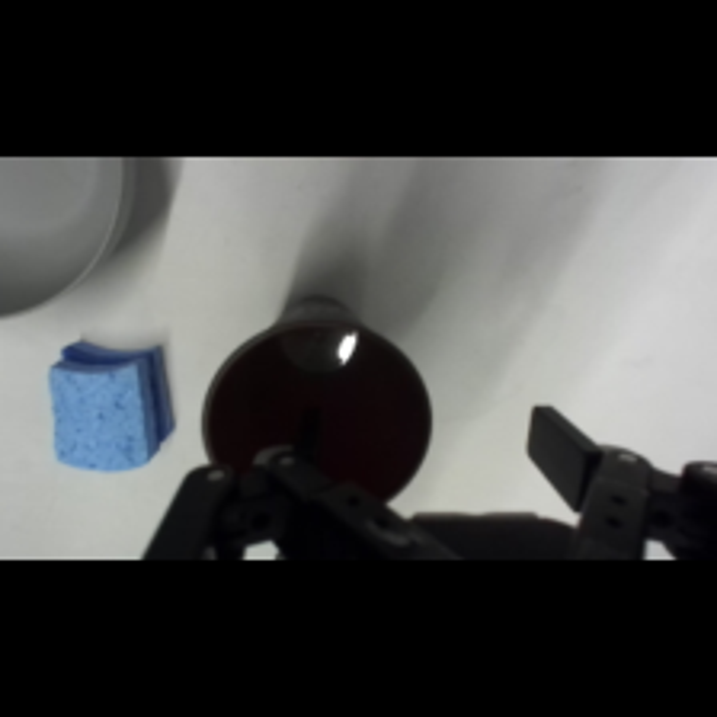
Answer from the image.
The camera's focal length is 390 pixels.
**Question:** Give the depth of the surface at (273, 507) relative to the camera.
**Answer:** 3.9 inches

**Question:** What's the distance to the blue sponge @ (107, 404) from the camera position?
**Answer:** 9.5 inches

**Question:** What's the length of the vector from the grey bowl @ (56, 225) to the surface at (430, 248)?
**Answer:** 9.4 inches

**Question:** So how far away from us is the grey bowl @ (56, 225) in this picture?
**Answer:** 9.5 inches

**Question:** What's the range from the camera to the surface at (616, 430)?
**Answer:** 13.0 inches

